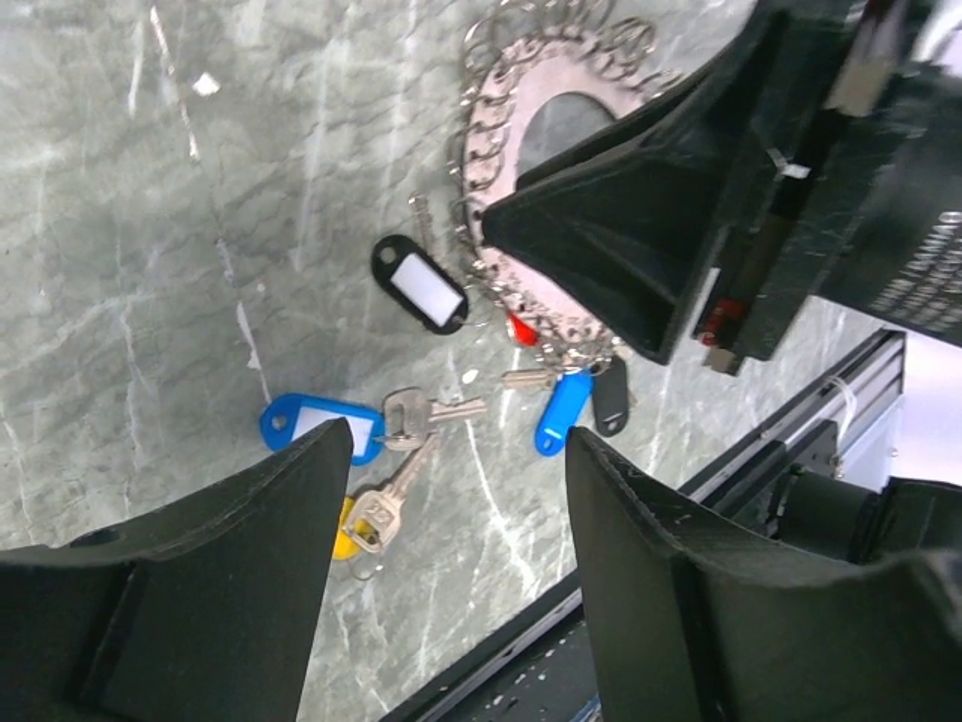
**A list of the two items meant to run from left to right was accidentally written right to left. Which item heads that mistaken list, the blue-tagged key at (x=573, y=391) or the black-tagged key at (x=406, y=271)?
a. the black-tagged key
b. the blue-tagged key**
b

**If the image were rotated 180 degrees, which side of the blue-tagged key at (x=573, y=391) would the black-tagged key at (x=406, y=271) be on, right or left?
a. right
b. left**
a

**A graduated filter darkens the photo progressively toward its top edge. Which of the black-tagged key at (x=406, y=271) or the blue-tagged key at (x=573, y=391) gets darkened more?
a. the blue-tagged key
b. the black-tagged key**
b

